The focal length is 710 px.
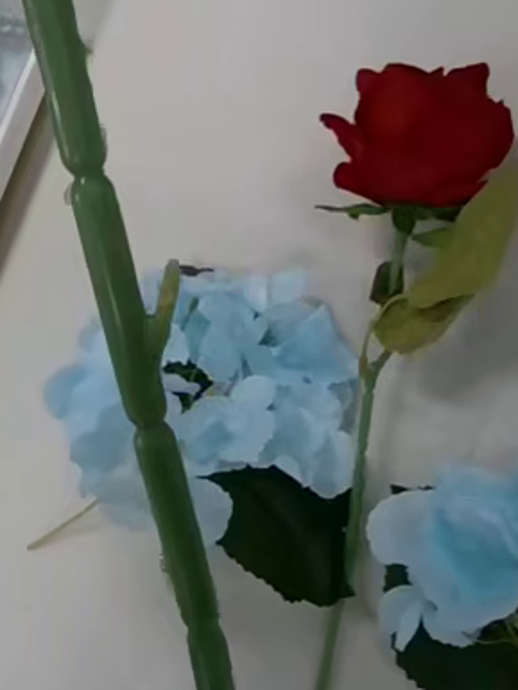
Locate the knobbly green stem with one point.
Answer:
[129,361]

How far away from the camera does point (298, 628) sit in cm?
37.0

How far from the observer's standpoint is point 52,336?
0.544 metres

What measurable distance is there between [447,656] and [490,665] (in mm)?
17

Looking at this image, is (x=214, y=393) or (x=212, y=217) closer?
(x=214, y=393)

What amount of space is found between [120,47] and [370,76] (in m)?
0.312

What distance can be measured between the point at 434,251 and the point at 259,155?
0.529 ft

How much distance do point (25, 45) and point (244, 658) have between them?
562mm

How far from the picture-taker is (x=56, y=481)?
0.507 metres

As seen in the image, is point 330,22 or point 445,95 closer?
point 445,95

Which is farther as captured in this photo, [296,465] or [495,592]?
[296,465]

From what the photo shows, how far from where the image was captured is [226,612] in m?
0.398

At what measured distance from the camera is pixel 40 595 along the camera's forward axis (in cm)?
49.3

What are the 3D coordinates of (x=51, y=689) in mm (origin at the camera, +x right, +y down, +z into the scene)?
(-141, 233, 469)

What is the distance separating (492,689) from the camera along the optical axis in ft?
0.914

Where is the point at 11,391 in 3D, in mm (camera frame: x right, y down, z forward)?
(-201, 38, 560)

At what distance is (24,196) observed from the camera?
606 millimetres

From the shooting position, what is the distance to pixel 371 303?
382 millimetres
